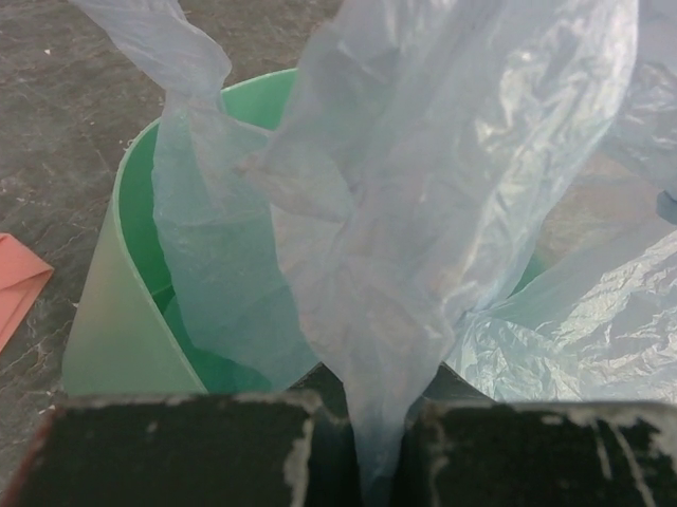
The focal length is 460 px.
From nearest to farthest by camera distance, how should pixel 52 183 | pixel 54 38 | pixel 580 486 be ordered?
1. pixel 580 486
2. pixel 52 183
3. pixel 54 38

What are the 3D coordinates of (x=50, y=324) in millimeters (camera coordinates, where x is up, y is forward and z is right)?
(-52, 351, -206)

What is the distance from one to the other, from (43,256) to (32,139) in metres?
0.101

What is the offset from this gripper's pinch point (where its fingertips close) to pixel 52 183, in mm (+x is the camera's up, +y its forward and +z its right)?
(75, 242, -242)

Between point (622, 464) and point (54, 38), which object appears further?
point (54, 38)

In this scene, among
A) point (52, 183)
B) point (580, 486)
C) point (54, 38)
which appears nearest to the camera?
point (580, 486)

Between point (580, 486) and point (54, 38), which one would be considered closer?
point (580, 486)

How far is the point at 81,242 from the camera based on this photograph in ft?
1.262

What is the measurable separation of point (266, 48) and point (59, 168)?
1.004 ft

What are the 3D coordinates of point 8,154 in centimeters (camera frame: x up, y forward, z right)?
(7.7, 38.1, -25.3)

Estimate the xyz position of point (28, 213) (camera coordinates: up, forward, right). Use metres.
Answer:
(0.030, 0.372, -0.234)

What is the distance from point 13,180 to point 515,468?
438 mm

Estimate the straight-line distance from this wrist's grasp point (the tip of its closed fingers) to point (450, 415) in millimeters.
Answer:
116

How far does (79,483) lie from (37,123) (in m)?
0.452

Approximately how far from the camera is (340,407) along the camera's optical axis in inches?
2.75

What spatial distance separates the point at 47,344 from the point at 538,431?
38.8cm

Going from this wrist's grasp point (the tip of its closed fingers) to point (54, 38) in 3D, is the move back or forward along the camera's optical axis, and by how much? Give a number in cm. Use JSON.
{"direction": "forward", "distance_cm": 29.1}

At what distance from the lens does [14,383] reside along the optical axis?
0.328 metres

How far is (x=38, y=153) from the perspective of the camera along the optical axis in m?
0.393

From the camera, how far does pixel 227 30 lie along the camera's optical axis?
566 millimetres

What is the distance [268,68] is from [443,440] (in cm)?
60.8

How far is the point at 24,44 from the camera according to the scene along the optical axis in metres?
0.422

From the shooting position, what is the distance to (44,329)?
349 millimetres

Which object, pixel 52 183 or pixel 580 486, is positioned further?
pixel 52 183

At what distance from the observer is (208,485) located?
3.1 centimetres

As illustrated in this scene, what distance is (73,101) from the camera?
426mm
